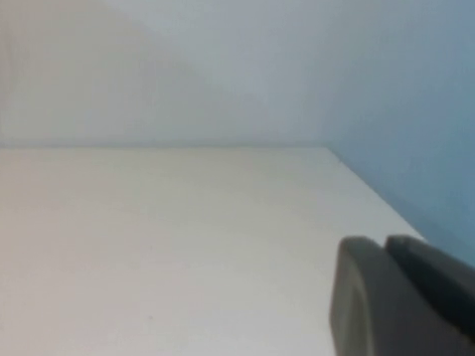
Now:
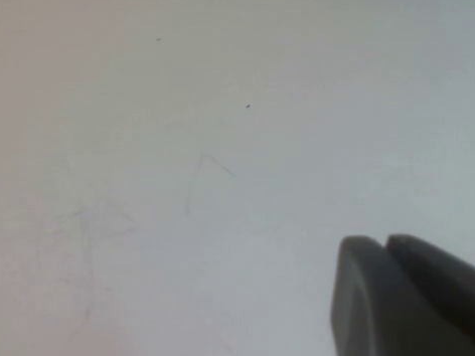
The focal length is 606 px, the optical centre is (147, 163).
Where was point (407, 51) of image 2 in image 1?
hidden
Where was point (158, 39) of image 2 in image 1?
[149, 317]
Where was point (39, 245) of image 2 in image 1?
out of view
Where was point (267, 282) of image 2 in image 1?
out of view
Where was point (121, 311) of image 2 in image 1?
out of view
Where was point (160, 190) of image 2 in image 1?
out of view
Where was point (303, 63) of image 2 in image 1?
[283, 351]
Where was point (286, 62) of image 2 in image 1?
[267, 349]
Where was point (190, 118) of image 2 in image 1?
out of view
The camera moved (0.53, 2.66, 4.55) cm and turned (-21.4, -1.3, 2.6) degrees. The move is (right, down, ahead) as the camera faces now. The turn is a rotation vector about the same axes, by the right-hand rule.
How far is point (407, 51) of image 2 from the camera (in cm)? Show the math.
In image 1: hidden, so can't triangulate
Depth ≈ 38.4 cm
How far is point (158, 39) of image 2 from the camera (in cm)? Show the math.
In image 1: (149, 317)
Lens distortion: small
With the camera's turn undone = (149, 317) rotated by (21.4, 1.3, -2.6) degrees = (164, 87)
Disparity in y = 87 - 39 = 48 px
Pixels from centre = 87 - 163 = -76 px
Depth = (focal length × move down - pixels from centre × move ahead) / disparity = (606 × 2.66 - (-76) × 4.55) / 48 = (1611.96 - (-345.8)) / 48 = 1957.76 / 48 = 40.8 cm
